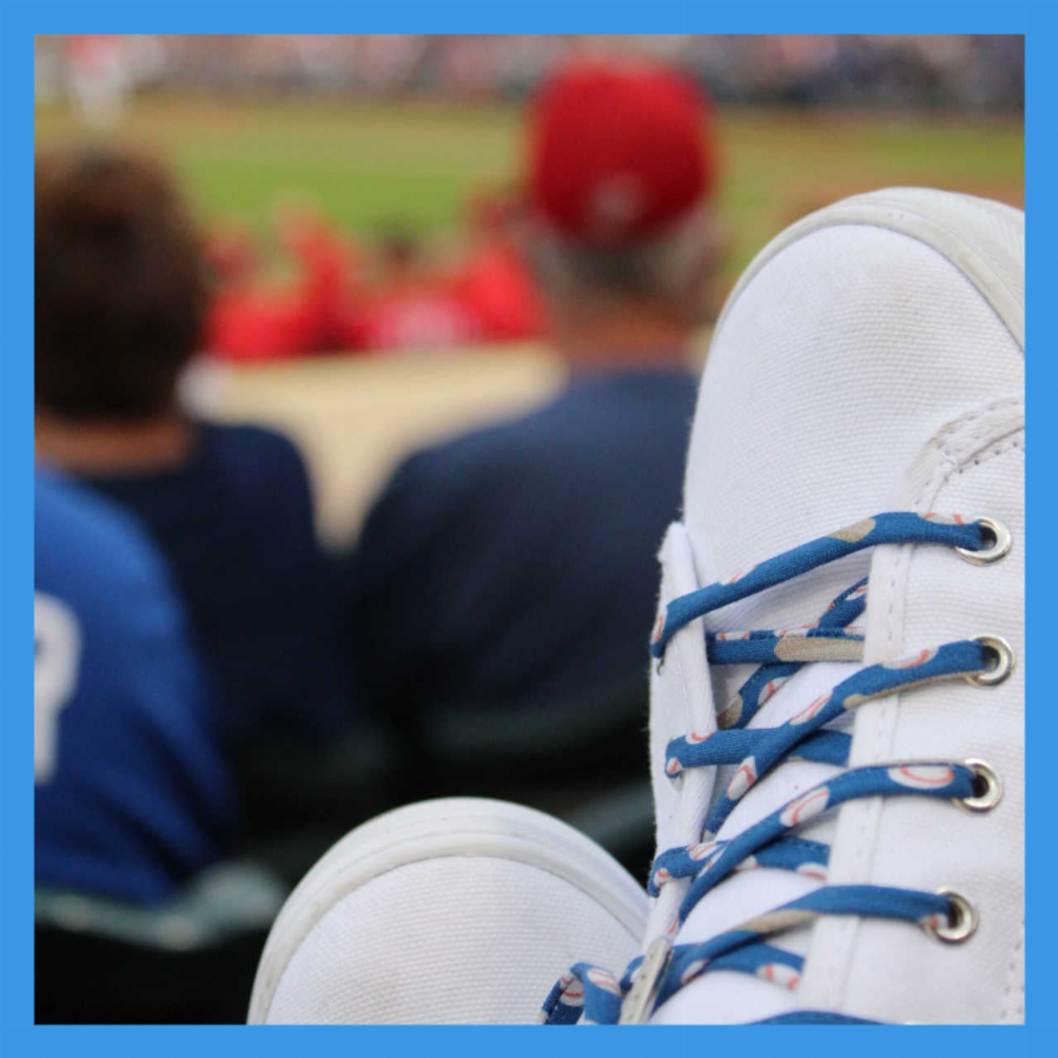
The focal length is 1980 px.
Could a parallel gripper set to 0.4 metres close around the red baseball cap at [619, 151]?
Yes
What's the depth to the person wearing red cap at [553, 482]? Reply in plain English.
The z-distance from the camera to the person wearing red cap at [553, 482] is 1.78 metres.
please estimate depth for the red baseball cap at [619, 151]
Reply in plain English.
The camera is separated from the red baseball cap at [619, 151] by 1.87 metres.
